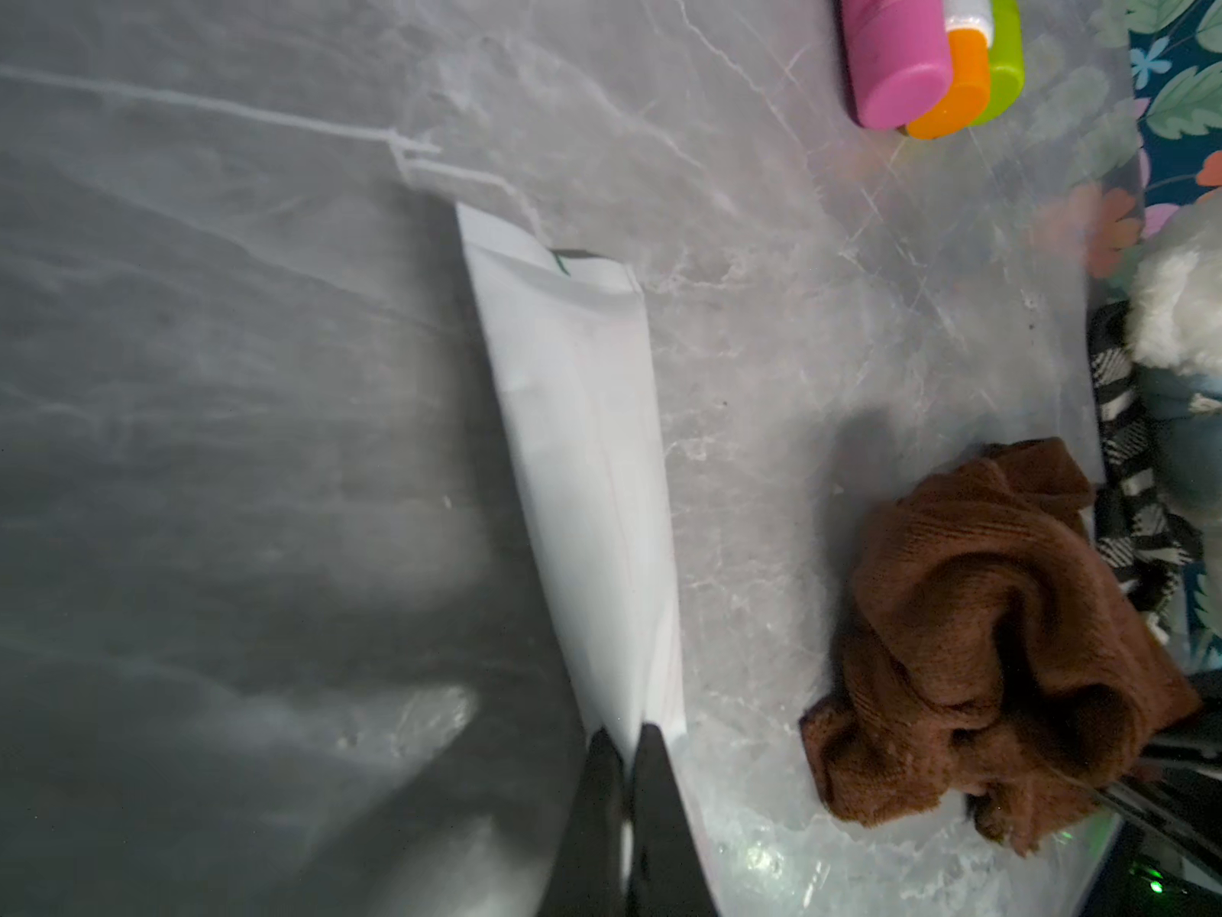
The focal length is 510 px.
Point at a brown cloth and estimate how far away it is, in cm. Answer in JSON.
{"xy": [1013, 685], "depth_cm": 14.0}
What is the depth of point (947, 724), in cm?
13.4
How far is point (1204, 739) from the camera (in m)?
0.124
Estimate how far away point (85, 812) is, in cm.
7.1
